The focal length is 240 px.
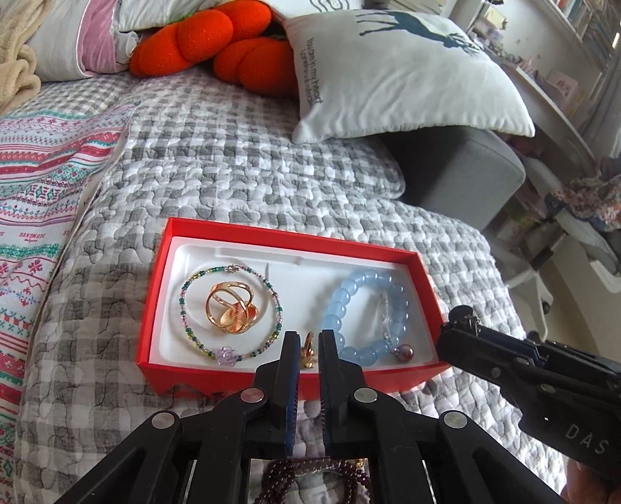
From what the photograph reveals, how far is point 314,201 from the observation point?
30.8 cm

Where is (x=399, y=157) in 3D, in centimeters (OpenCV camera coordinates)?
(15.7, -18.4, 47.0)

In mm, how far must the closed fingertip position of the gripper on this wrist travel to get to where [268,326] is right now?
39

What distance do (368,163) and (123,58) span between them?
636 mm

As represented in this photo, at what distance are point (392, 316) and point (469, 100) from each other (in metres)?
0.358

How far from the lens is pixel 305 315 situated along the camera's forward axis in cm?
17.3

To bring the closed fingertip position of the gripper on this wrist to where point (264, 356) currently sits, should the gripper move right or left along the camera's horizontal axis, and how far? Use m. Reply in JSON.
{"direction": "left", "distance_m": 0.025}

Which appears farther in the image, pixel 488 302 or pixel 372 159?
pixel 372 159

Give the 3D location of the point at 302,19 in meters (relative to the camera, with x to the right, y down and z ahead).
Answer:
(-0.017, -0.491, 0.427)

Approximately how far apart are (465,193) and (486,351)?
367 mm

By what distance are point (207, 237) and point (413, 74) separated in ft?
1.212

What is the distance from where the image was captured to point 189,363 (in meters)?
0.130

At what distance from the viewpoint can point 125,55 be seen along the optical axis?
1.441 ft

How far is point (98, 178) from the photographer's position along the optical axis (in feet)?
0.803

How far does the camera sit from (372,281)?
0.200m

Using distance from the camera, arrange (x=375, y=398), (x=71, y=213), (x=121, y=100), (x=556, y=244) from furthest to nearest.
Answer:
(x=556, y=244)
(x=121, y=100)
(x=71, y=213)
(x=375, y=398)

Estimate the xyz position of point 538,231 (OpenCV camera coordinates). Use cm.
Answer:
(110.8, -14.4, 107.5)

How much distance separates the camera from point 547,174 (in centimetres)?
71.8

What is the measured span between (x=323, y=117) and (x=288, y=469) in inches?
16.11

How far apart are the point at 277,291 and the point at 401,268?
0.322 feet

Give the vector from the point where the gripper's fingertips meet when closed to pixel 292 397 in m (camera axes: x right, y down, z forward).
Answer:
(-0.006, 0.007, -0.051)

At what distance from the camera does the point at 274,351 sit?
0.152m

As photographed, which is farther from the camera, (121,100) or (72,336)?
(121,100)

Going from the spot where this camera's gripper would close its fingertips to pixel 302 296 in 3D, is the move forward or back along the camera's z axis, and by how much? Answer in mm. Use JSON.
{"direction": "forward", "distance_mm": 50}

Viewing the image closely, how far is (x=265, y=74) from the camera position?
1.500ft

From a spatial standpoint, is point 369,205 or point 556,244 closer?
point 369,205

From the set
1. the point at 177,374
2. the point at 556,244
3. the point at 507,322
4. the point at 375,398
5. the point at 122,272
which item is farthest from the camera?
the point at 556,244
